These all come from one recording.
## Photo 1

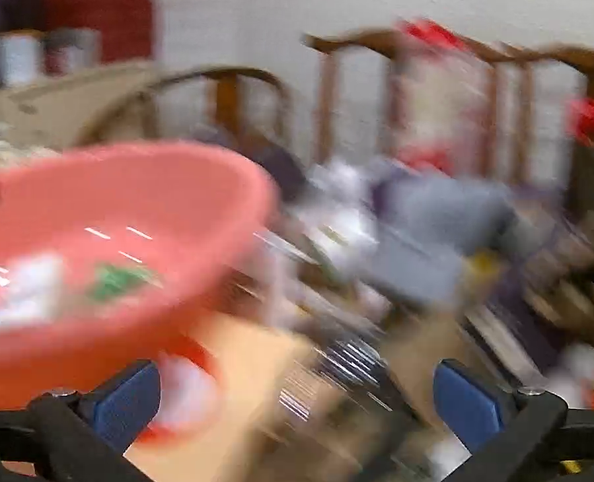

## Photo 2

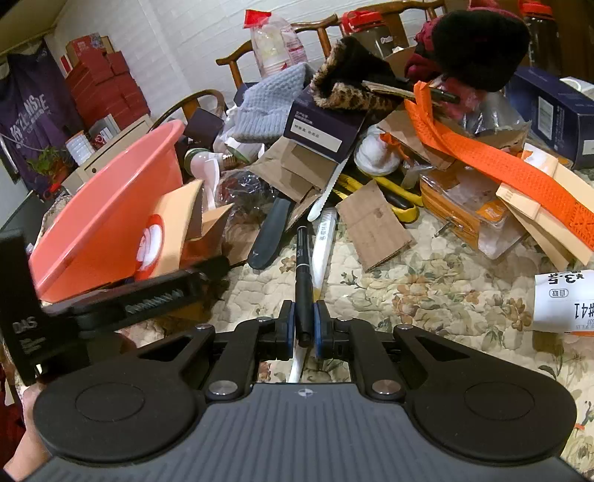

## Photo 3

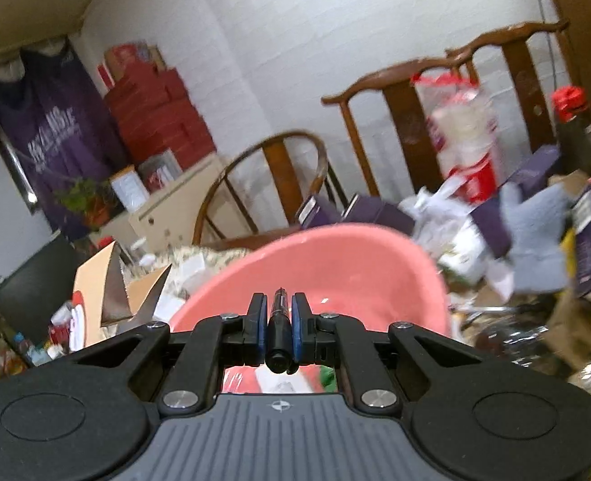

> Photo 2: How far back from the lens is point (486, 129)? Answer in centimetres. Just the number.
17.8
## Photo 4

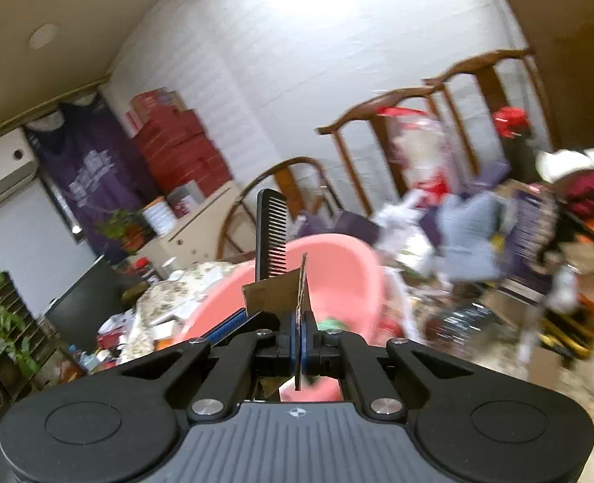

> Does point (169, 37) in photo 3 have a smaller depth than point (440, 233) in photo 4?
Nope
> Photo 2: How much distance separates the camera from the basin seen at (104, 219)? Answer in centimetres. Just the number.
19.6
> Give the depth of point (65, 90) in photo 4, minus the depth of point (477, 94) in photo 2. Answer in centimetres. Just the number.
123.9
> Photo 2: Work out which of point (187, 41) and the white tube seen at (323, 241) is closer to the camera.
white tube seen at (323, 241)
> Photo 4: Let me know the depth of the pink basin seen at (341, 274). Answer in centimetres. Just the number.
44.3
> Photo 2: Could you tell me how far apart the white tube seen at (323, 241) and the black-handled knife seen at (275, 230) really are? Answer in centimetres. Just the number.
4.6
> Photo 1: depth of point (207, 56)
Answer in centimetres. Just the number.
163.1
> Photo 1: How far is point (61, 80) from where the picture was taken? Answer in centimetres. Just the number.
131.9
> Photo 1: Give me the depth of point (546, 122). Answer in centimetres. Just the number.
122.7
